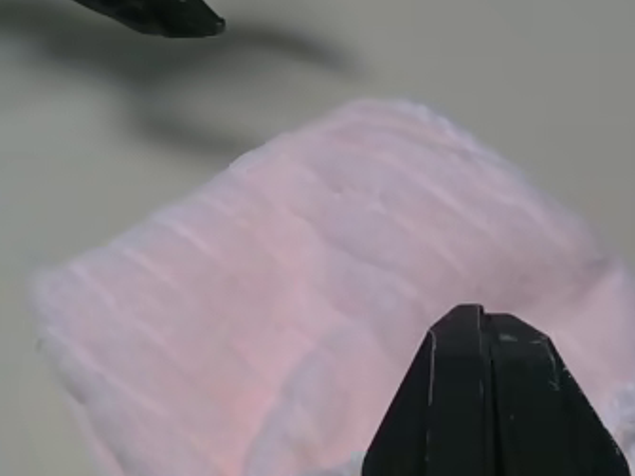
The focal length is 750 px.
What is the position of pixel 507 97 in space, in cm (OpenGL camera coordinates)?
(8.3, 6.1, -32.4)

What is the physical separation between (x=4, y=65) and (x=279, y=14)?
4.77 inches

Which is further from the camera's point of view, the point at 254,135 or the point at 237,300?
the point at 254,135

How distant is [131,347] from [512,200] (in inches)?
4.00

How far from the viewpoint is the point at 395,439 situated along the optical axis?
91 mm

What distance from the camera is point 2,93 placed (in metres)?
0.309

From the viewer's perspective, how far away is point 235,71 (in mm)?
325

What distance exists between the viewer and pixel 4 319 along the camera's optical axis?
232mm

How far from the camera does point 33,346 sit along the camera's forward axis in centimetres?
22.6

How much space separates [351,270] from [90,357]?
0.066m

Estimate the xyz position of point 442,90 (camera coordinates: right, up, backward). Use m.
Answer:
(0.055, 0.064, -0.326)

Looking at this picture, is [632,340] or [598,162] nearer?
[632,340]

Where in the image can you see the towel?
(338, 272)

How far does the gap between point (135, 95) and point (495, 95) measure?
0.493 feet

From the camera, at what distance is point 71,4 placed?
357 millimetres

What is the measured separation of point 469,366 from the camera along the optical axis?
0.323ft

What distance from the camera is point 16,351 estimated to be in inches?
8.83
